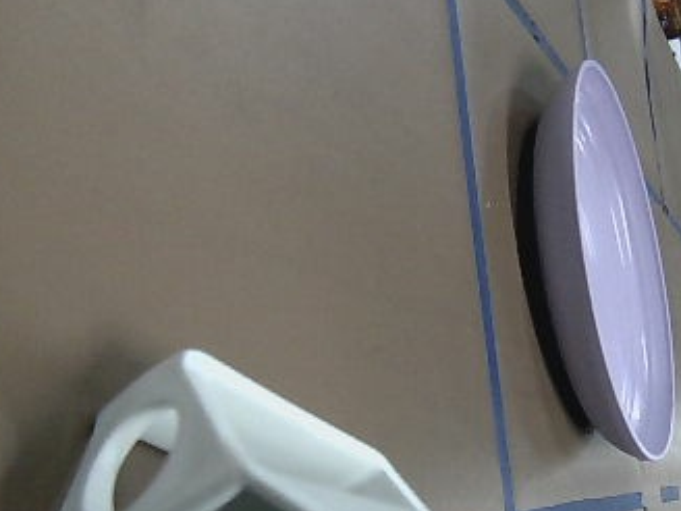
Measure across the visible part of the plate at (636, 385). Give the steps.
Real size: about 16.8 cm
Edge pixels: (570, 78), (632, 453)
Size in pixels = sqrt((632 - 570)^2 + (453 - 78)^2) = 380 px
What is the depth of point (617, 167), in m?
0.543
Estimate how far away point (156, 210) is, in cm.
18.3
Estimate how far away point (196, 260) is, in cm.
19.2
